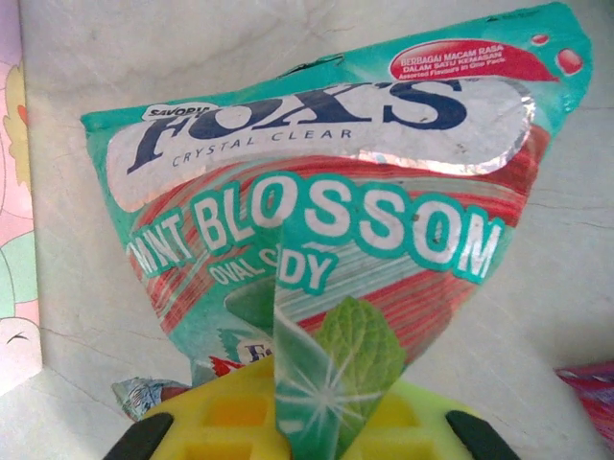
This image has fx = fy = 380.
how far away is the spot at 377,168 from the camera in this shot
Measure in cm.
Looks like 6.2cm.
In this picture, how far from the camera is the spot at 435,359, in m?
0.136m.
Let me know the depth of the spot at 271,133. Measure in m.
Estimated at 0.074m.
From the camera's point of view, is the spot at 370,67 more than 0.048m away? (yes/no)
yes
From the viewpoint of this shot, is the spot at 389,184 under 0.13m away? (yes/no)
yes
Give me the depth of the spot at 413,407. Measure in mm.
Looks like 64mm.
